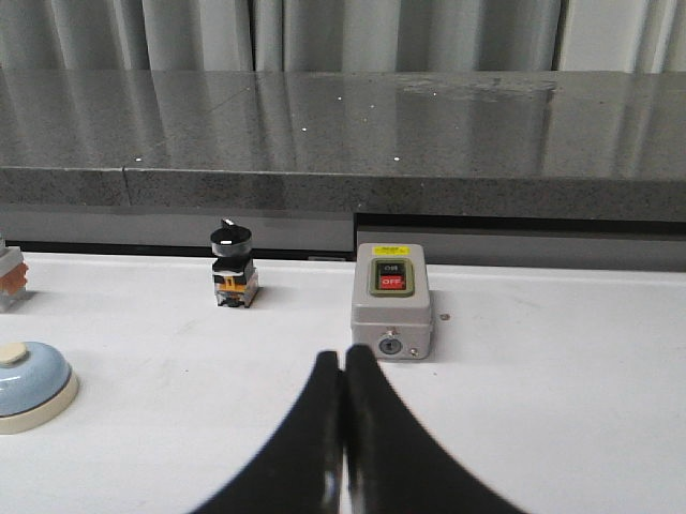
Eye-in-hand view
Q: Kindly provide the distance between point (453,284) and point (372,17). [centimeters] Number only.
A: 74.3
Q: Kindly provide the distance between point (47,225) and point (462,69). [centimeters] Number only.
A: 83.7
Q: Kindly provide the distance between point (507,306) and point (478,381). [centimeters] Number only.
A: 10.6
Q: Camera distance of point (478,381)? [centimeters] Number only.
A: 37.6
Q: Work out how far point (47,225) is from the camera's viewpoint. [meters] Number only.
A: 0.557
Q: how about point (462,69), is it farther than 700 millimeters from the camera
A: yep
